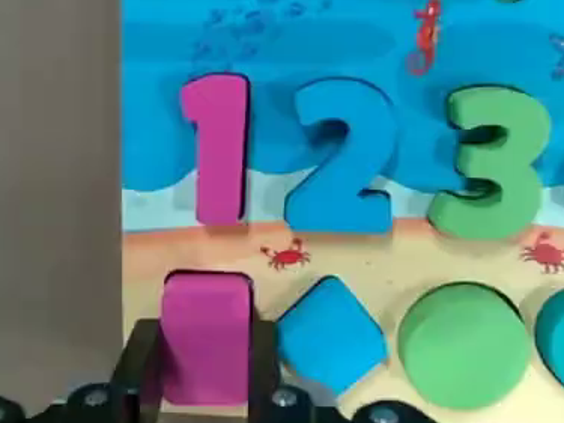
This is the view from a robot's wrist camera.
**Question:** What is the depth value of the spot at 423,351?
**Answer:** 6 in

**Question:** What distance separates the spot at 87,322 from the camera?
**Answer:** 7 in

**Question:** How far does the camera sit from the spot at 441,346?
**Answer:** 6 in

**Question:** Give me the range from the camera to the spot at 509,146.
**Answer:** 6 in

**Question:** What's the depth of the spot at 310,274 in this frame?
**Answer:** 6 in

**Question:** How far is the spot at 152,231 located from the spot at 509,146?
**Answer:** 4 in

**Question:** In this picture, how far from the camera is the spot at 152,231?
**Answer:** 6 in

